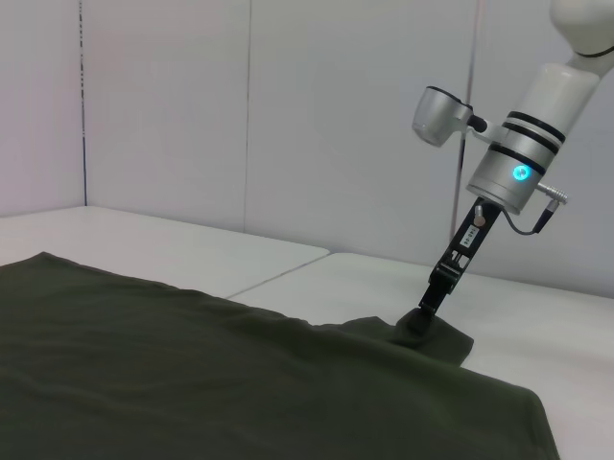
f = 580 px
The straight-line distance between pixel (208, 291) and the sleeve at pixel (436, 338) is 11 inches.
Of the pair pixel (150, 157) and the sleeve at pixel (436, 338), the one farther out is pixel (150, 157).
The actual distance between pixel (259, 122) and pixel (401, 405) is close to 25 inches.
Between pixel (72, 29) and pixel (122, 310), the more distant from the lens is pixel (72, 29).
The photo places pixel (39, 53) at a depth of 42 inches.
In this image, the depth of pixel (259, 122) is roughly 39 inches.
